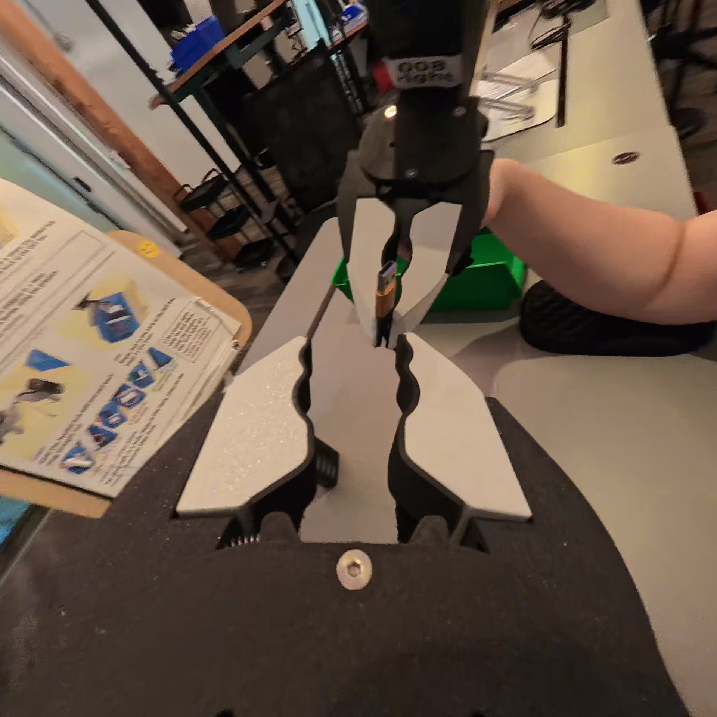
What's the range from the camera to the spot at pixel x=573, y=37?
0.912 m.
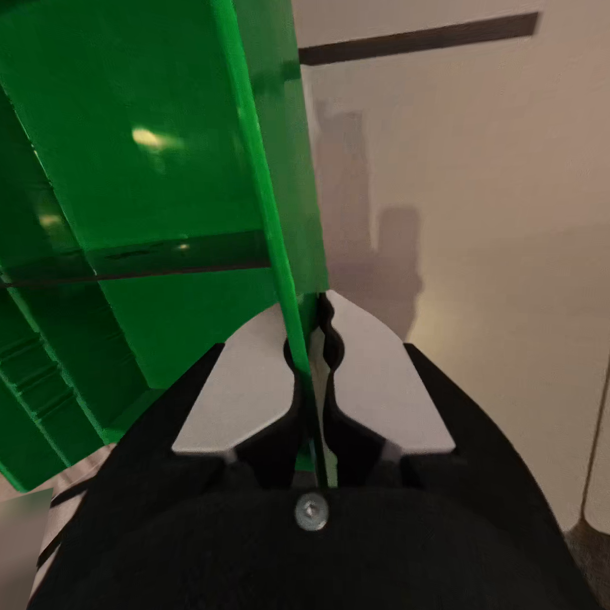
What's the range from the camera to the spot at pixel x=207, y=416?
0.072 m.
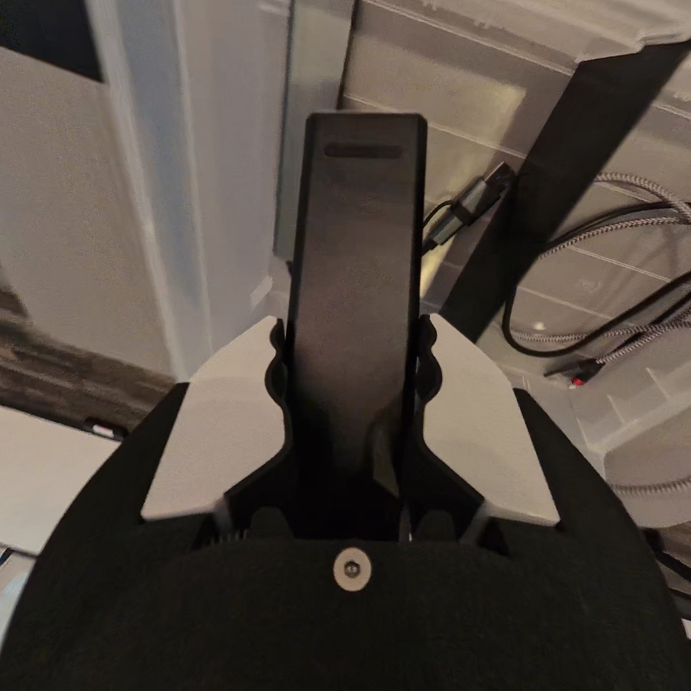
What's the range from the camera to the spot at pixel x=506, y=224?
0.162 m.
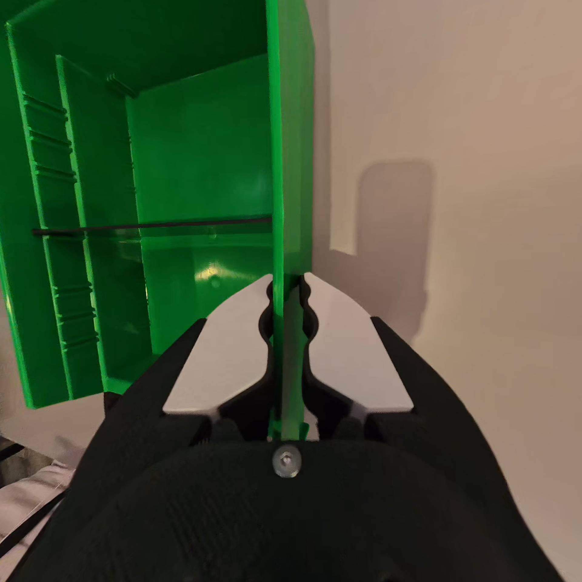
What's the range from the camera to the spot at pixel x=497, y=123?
0.147 m.
